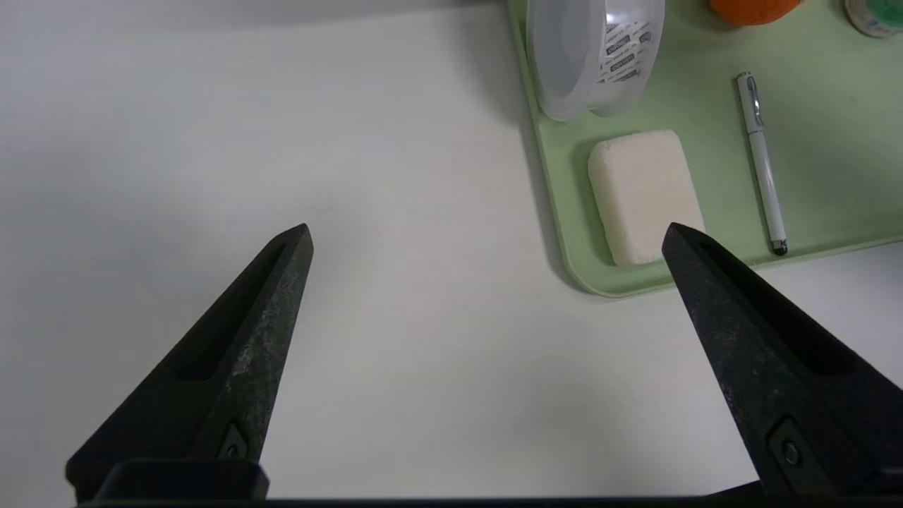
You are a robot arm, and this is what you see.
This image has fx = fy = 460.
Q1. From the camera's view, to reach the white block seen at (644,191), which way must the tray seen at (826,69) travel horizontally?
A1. left

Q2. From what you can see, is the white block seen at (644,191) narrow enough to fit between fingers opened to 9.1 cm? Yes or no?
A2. yes

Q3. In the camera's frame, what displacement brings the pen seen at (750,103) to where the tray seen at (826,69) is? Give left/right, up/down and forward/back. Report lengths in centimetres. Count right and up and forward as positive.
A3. [7.3, 3.3, 2.0]

